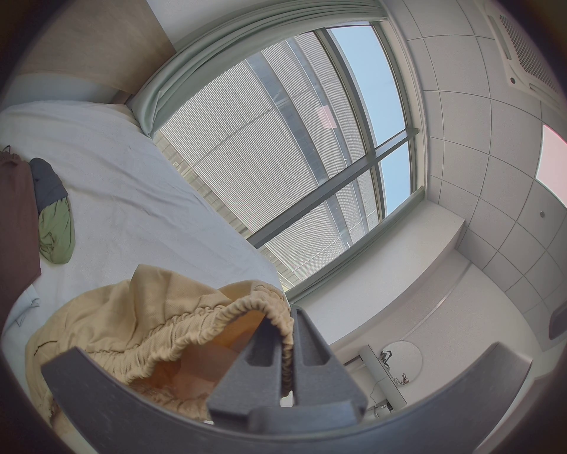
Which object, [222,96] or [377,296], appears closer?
[222,96]

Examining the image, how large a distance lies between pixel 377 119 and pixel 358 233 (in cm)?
149.8

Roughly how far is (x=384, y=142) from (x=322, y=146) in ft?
3.130

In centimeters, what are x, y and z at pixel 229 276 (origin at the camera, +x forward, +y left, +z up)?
(75.5, 28.3, -25.8)

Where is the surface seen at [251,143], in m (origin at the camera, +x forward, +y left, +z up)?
(1.121, 0.256, 0.669)

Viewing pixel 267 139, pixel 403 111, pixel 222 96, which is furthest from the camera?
pixel 403 111

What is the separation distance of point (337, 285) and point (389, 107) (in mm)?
2391

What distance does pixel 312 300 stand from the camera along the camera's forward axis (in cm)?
194.5

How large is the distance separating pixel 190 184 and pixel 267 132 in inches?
29.62

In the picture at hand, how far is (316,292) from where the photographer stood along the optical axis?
1.986 m

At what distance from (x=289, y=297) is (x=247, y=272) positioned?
47.06 inches

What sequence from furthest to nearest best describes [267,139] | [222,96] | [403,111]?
[403,111] > [267,139] > [222,96]

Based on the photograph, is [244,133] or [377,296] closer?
[244,133]

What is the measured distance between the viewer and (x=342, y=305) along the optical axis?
1723 millimetres

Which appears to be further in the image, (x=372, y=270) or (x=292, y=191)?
(x=372, y=270)

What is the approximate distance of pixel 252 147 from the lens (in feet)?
3.743

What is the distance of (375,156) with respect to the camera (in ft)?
4.811

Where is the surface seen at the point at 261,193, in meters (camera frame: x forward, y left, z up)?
(1.388, 0.204, 0.310)

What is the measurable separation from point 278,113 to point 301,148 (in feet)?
1.208

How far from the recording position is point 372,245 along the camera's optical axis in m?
2.001

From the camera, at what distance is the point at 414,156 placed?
67.44 inches

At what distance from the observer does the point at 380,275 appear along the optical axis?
67.83 inches

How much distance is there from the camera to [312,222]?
1.643m
